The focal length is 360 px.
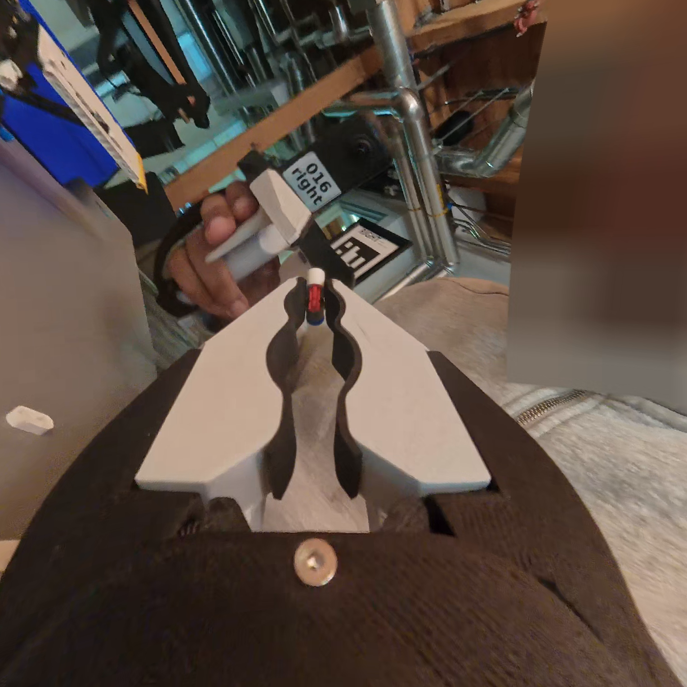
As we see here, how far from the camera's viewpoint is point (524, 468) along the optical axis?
71mm

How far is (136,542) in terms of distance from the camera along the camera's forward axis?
0.056 meters

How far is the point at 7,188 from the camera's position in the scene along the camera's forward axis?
260mm

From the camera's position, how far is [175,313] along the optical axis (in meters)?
0.254

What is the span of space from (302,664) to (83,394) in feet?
0.602

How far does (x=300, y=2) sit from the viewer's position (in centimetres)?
339.4

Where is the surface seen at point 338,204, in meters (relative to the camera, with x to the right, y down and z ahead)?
(-0.076, -1.713, 4.272)

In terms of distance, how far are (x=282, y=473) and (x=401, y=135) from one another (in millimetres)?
3195

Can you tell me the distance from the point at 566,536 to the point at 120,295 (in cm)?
38.2

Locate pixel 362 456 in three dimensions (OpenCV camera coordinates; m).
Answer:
(0.003, 0.021, 0.072)

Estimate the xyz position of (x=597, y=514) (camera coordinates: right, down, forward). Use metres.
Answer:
(0.113, 0.075, 0.179)

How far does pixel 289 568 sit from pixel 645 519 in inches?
7.36

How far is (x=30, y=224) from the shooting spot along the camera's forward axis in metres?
0.253

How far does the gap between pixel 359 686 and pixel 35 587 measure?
46mm

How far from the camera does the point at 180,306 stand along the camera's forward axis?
0.818 feet

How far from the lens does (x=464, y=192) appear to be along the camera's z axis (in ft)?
11.169

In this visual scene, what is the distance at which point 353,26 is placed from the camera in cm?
272.6
